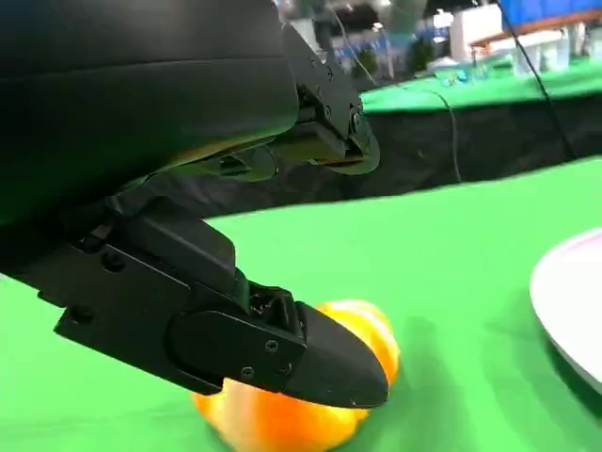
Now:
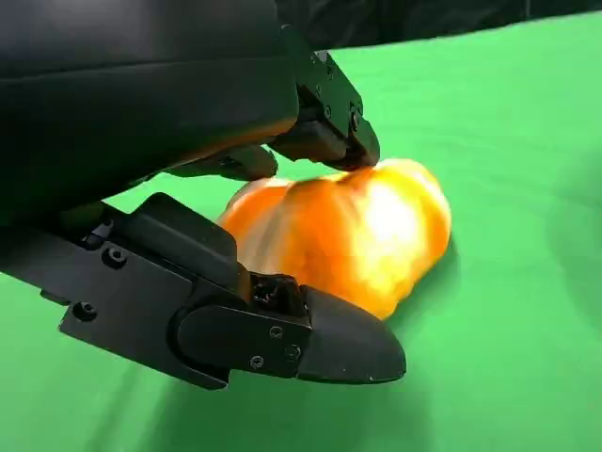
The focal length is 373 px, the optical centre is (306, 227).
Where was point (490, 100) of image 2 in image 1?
[429, 249]
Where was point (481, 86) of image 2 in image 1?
[421, 237]
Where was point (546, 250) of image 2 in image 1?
[477, 374]
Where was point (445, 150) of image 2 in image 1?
[394, 291]
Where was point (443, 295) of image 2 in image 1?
[396, 418]
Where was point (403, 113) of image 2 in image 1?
[359, 260]
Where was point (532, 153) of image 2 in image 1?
[463, 293]
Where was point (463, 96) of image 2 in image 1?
[407, 246]
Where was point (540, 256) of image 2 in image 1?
[473, 380]
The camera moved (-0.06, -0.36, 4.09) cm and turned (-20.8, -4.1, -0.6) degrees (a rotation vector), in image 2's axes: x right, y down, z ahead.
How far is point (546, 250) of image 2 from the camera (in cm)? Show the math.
In image 1: (477, 374)
Lens distortion: small
Without the rotation = (477, 374) rotated by (20.8, 4.1, 0.6) degrees = (496, 236)
Disparity in x = 496 − 546 = -50 px
Pixels from centre = 496 − 306 = 190 px
Depth = (focal length × move right − pixels from centre × move ahead) ÷ disparity = (373 × (-0.06) − 190 × 4.09) ÷ (-50) = (-22.38 − 777.1) ÷ (-50) = -799.48 ÷ (-50) = 16.0 cm
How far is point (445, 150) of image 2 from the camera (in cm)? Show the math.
In image 1: (394, 291)
Lens distortion: small
Without the rotation = (394, 291) rotated by (20.8, 4.1, 0.6) degrees = (423, 155)
Disparity in x = 423 − 445 = -22 px
Pixels from centre = 423 − 306 = 117 px
Depth = (focal length × move right − pixels from centre × move ahead) ÷ disparity = (373 × (-0.06) − 117 × 4.09) ÷ (-22) = (-22.38 − 478.53) ÷ (-22) = -500.91 ÷ (-22) = 22.8 cm
